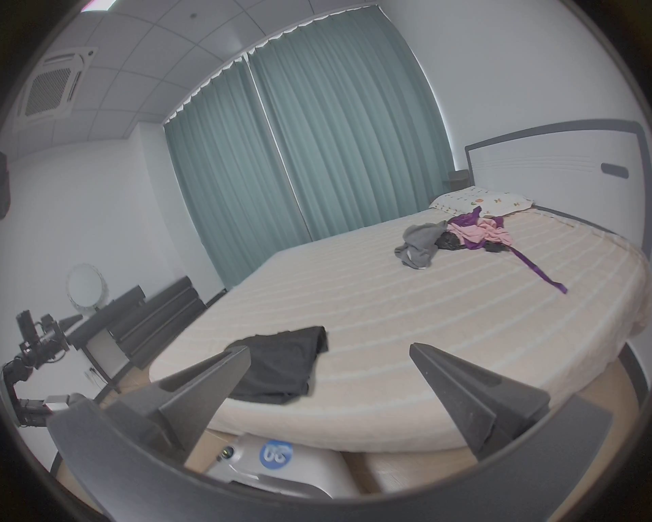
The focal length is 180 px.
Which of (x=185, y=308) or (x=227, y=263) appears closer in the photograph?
(x=185, y=308)

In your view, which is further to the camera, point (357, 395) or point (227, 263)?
point (227, 263)

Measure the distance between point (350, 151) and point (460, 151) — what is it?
1.07 metres

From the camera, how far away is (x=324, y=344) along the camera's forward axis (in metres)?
0.42

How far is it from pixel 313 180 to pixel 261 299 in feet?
4.59

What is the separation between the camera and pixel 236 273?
2435mm

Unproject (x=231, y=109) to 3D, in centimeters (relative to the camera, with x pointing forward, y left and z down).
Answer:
(151.3, 112.1, -179.2)

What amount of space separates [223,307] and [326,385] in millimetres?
808

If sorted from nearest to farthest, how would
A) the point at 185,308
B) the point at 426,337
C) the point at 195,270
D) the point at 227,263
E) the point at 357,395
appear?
the point at 357,395, the point at 426,337, the point at 185,308, the point at 195,270, the point at 227,263

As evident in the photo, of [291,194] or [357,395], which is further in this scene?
[291,194]

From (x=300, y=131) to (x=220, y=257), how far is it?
1994 millimetres

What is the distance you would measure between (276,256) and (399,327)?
1464 millimetres

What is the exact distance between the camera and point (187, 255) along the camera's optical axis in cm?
201.9

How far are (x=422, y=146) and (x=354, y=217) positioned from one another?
102.8cm

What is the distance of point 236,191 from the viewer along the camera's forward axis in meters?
1.94

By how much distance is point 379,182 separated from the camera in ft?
5.39

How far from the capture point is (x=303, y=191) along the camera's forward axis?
5.931 feet

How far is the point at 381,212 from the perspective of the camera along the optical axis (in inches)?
69.08

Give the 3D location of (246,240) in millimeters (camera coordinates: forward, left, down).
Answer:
(2181, 1046, -281)

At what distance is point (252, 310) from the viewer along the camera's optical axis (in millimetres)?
733

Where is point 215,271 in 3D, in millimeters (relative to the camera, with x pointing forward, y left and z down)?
(2415, 1675, 148)

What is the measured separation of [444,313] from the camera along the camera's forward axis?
1.222 ft

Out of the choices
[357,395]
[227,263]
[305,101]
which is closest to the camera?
[357,395]
